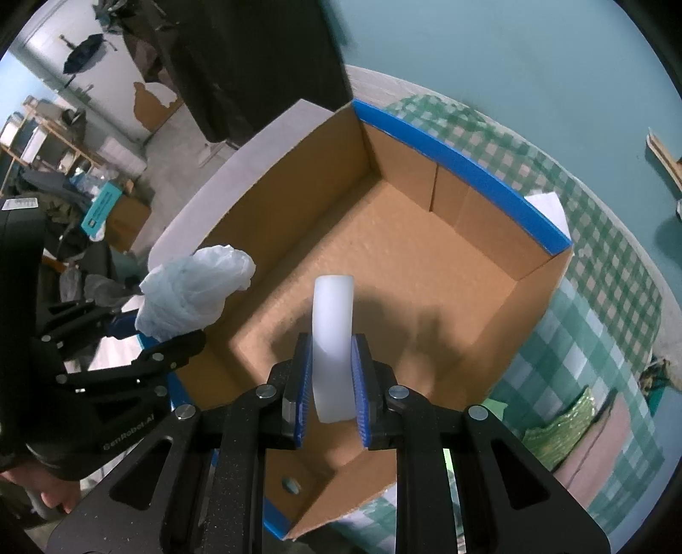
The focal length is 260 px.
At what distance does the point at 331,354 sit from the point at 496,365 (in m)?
0.109

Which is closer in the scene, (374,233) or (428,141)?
(428,141)

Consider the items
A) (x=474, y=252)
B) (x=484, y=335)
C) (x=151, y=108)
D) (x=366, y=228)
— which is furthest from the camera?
(x=151, y=108)

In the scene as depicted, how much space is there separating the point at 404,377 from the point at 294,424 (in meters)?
0.196

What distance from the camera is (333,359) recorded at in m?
0.114

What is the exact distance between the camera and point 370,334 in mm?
257

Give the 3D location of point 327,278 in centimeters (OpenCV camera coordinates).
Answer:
(-0.1, 0.1, 12.2)

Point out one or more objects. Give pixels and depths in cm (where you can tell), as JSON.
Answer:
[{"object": "box", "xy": [426, 264], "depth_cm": 26.0}, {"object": "white paper", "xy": [550, 209], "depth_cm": 51.2}, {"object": "green checked cloth", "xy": [605, 273]}, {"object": "white foam strip", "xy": [333, 337], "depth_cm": 11.6}]

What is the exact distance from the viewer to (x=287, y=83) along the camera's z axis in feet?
2.324

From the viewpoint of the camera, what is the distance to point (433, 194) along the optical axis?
0.794ft

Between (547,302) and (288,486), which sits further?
(288,486)

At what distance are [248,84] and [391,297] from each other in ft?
2.543

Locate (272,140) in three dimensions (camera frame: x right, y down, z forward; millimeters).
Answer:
(-89, -210, 363)

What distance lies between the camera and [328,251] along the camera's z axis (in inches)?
11.44

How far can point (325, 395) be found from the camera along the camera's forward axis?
11.3cm

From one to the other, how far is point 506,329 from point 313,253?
21.1 cm

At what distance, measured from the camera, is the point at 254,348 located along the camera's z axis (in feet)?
0.924

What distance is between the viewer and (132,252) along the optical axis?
4.737 feet
